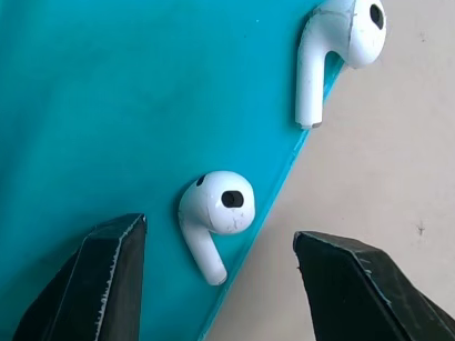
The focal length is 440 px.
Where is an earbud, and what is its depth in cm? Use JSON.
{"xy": [218, 201], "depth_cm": 9.8}
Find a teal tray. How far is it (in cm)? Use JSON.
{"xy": [129, 71], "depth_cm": 9.1}
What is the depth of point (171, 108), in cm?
9.7
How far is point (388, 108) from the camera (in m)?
0.116
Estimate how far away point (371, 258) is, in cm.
7.7
